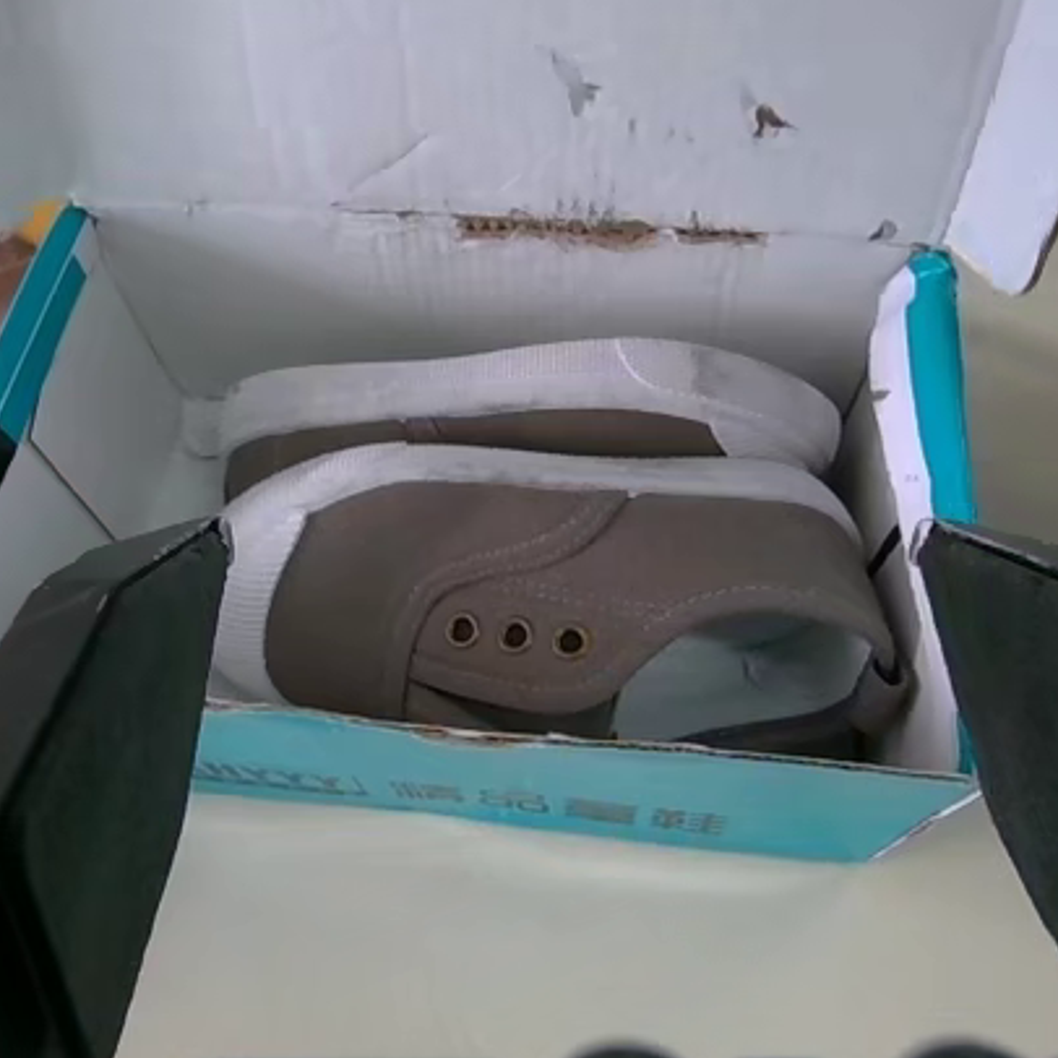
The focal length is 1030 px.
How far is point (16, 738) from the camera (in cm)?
6.4
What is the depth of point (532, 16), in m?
0.20
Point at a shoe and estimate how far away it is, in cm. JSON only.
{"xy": [611, 397], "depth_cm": 23.4}
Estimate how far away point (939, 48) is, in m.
0.20
